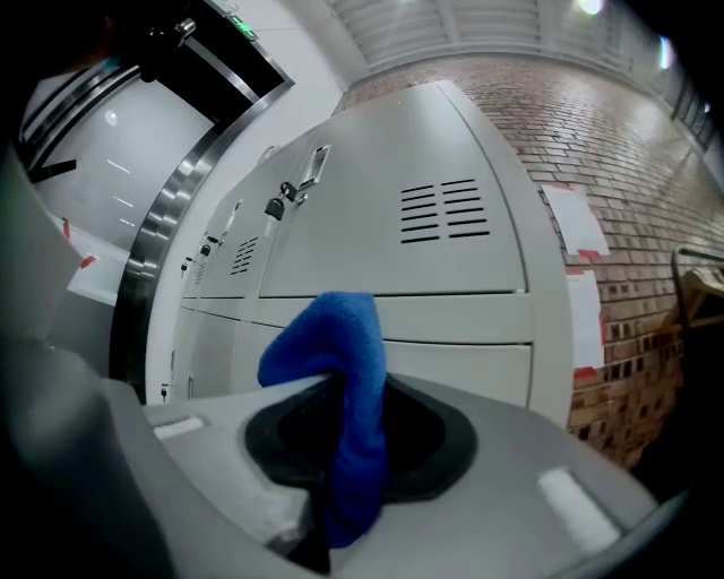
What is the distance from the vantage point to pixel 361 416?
8.0 centimetres

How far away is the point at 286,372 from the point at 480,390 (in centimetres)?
12.2

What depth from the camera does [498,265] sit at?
95 mm

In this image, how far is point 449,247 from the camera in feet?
0.370

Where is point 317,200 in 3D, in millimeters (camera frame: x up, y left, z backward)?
(112, 58, -201)

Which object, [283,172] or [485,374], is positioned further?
[283,172]

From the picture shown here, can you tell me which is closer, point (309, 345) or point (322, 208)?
point (309, 345)

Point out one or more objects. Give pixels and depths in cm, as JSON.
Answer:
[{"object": "cloth", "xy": [346, 372], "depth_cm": 9.3}]

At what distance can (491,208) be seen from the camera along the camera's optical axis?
0.105m

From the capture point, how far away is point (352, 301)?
99 mm

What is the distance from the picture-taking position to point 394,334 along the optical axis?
4.43 inches

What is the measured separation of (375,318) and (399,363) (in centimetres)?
3.6

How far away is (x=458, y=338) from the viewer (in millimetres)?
94

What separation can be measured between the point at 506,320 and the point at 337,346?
10.3 cm

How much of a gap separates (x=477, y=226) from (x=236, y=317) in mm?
294

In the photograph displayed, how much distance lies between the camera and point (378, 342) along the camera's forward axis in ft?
0.310

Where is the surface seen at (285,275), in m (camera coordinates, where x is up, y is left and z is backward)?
(0.014, 0.087, -0.182)
